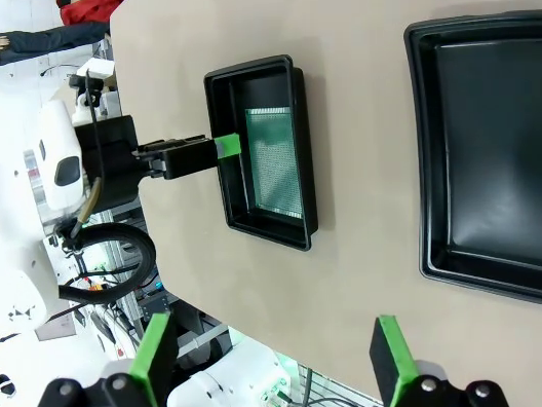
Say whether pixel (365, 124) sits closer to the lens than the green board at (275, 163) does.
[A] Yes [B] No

A

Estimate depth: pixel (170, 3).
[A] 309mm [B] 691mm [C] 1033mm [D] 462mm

D

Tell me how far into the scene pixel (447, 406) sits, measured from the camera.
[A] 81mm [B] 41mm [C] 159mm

A

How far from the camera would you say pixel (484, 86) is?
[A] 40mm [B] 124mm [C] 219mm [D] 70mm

C

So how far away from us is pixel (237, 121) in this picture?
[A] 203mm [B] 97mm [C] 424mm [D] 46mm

C

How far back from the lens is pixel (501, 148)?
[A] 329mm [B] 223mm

B

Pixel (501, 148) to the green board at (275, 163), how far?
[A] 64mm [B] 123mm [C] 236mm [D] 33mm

C

